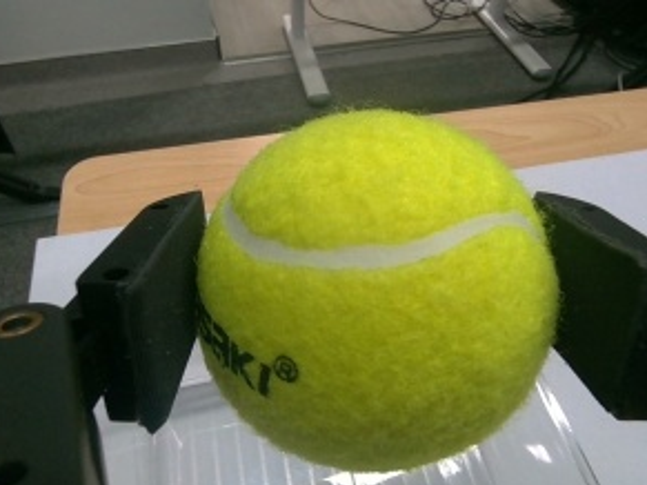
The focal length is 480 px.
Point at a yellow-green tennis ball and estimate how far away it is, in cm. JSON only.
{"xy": [379, 283], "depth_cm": 7.6}
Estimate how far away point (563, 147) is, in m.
0.407
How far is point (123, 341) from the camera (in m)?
0.078
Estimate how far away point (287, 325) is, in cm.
8.0
